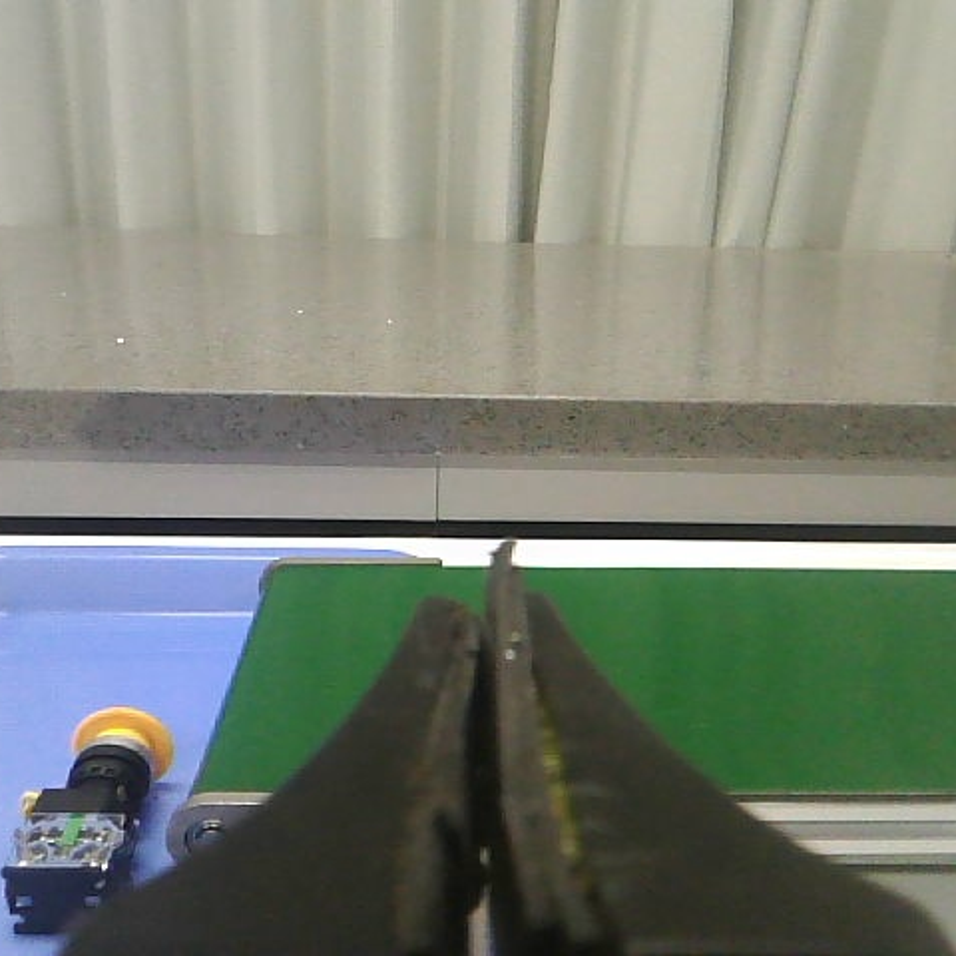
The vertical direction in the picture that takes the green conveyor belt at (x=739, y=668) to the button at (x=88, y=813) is down.
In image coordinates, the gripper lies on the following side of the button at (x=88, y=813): right.
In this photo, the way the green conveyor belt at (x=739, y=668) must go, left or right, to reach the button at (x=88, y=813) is left.
